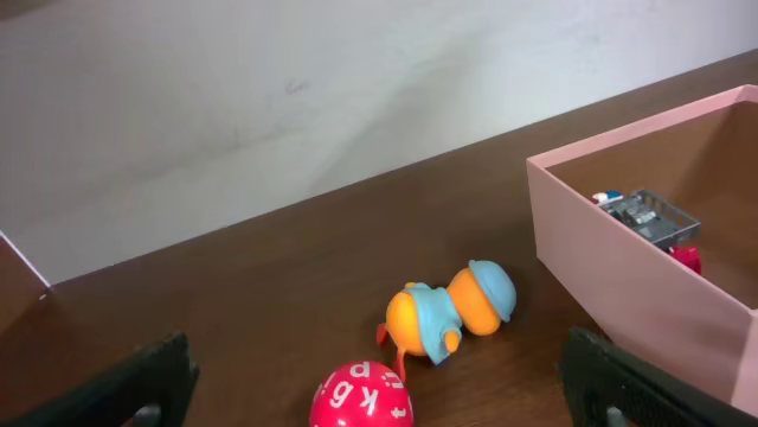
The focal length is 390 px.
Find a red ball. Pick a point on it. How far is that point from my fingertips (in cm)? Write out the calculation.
Where the fingertips would meet: pixel (377, 350), depth: about 9.5 cm
Red ball: pixel (361, 399), depth: about 21.3 cm
Ahead = object depth - fingertip depth = 21.3 - 9.5 = 11.8 cm
Right of the fingertips: about -1.0 cm
Down from the fingertips: about 6.9 cm
Straight-line distance = sqrt(ahead^2 + right^2 + down^2) = sqrt(11.8^2 + (-1.0)^2 + 6.9^2) = 13.7 cm
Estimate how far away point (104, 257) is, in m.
0.639
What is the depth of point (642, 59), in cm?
58.9
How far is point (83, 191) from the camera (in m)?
0.587
